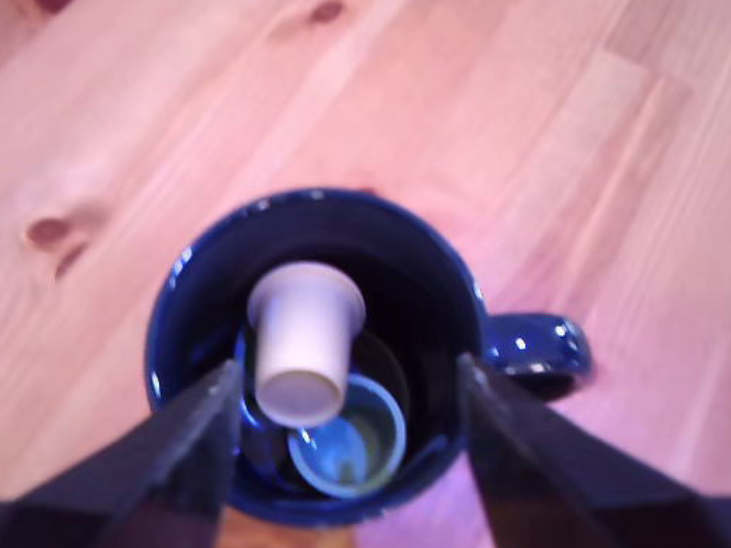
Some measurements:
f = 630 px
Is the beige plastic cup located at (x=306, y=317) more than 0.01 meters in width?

Yes.

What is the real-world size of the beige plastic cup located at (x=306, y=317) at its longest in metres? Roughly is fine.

0.05

